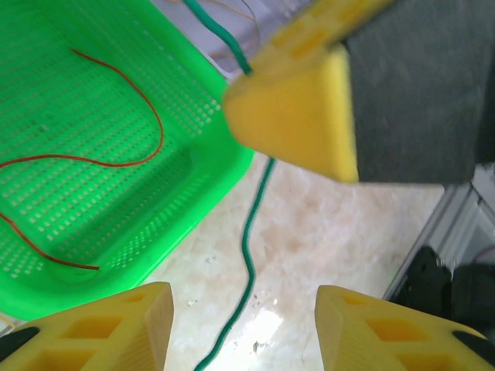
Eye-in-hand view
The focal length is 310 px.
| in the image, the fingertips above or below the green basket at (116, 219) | Below. |
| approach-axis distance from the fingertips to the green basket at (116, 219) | 0.207 m. |
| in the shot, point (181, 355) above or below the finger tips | Below. |
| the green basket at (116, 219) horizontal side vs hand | Left. |
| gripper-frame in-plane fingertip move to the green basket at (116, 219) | 0.137 m left, then 0.101 m down. |
